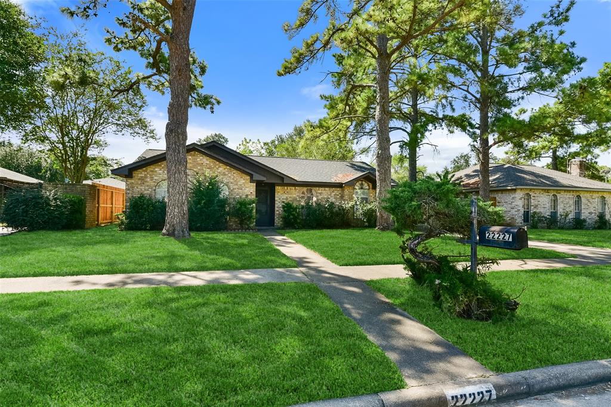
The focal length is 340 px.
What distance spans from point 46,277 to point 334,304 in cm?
558

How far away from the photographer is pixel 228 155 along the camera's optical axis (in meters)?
18.4

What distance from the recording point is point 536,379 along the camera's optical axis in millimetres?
3053

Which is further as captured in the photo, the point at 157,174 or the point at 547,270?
the point at 157,174

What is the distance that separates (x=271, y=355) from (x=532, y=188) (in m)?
21.5

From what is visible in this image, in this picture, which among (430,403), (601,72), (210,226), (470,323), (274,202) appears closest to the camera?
(430,403)

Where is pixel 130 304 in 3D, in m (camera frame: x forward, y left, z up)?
(4.75, 2.47, -1.43)

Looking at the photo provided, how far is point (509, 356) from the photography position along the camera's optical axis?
3420 mm

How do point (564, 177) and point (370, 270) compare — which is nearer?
point (370, 270)

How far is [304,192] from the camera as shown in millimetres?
18844

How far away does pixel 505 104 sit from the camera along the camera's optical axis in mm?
18891

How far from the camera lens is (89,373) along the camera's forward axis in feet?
9.57

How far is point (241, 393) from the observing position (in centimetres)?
268

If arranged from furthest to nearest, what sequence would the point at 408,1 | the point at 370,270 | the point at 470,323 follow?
the point at 408,1 > the point at 370,270 > the point at 470,323

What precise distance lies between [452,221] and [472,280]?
2.87 feet

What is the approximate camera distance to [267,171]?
707 inches

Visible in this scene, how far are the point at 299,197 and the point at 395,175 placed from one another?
37.7 m

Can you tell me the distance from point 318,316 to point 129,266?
16.4ft

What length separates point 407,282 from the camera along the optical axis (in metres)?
6.30

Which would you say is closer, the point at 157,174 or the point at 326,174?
the point at 157,174

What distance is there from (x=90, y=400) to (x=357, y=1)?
1374cm

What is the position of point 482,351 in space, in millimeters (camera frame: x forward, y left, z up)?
(3533, -1858, -1554)

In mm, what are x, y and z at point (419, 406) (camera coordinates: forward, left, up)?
(2729, -922, -1650)
